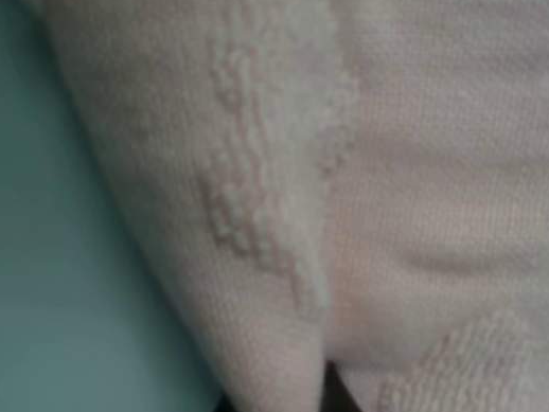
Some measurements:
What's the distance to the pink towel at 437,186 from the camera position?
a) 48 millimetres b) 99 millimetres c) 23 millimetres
b
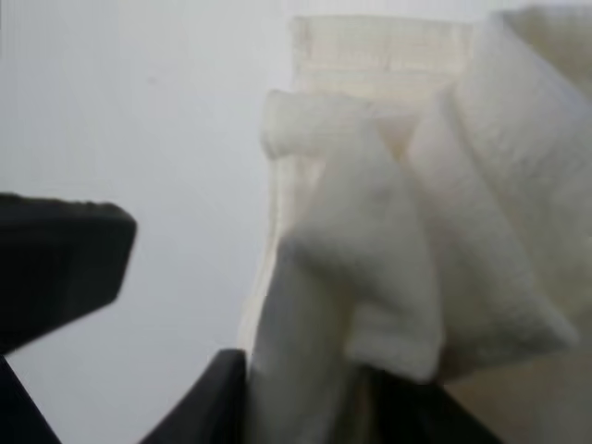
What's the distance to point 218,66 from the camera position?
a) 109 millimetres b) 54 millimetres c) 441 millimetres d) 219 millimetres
d
